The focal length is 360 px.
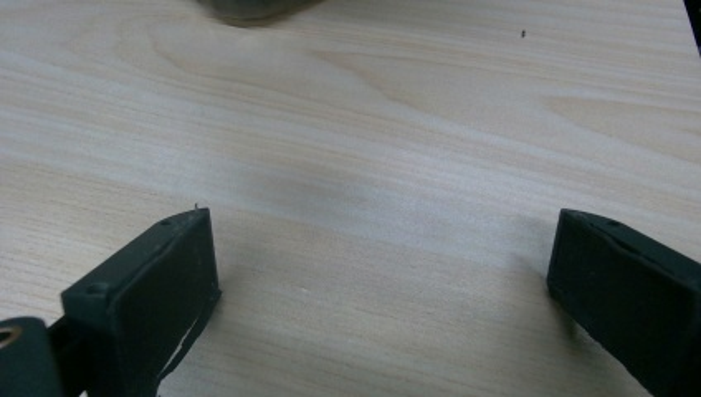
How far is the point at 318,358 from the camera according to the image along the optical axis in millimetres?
88

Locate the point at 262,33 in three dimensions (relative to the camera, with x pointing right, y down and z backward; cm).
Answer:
(-3.5, -6.6, -14.4)

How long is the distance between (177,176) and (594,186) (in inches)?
5.11

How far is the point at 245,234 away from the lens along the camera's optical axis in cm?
10.4

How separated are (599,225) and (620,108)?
78mm

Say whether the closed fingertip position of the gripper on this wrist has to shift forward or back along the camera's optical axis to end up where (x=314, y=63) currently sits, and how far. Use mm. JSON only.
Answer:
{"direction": "forward", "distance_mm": 23}

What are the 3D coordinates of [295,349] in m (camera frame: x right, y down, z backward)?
(-0.014, 0.038, -0.089)

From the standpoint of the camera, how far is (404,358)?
88 millimetres

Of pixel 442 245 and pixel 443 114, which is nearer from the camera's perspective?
pixel 442 245

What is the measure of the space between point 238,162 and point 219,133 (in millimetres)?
15

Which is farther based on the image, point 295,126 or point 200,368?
point 295,126

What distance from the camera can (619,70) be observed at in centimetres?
13.2

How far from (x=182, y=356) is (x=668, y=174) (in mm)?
150

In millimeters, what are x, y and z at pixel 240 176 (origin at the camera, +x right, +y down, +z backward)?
(-34, -7, -113)

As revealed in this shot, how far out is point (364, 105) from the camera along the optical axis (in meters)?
0.13

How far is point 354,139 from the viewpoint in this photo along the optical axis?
0.12m

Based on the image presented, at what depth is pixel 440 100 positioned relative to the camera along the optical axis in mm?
127

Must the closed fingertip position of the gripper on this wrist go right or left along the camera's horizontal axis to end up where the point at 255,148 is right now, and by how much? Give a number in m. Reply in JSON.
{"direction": "left", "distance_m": 0.040}

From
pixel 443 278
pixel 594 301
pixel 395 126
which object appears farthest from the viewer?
pixel 395 126

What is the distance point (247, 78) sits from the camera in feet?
0.43

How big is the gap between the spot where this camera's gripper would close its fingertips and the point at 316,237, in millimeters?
21

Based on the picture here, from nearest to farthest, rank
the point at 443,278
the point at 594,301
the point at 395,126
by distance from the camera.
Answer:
the point at 594,301 < the point at 443,278 < the point at 395,126

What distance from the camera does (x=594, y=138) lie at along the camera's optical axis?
0.388 feet

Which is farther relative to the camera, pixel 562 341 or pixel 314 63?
pixel 314 63

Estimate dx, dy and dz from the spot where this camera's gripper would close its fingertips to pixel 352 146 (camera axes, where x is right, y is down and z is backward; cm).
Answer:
(-0.8, -2.4, -0.5)
